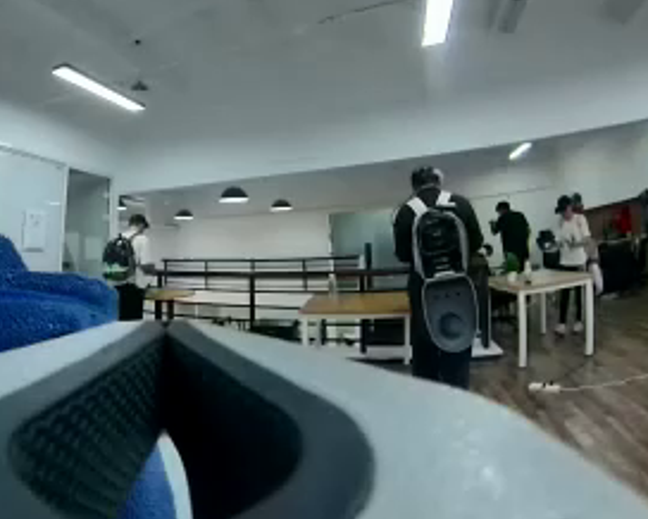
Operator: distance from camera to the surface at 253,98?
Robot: 159.8 in
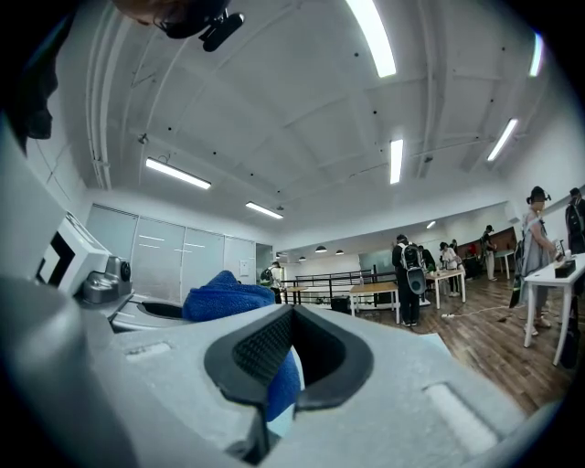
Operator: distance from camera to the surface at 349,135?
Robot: 87.2 in
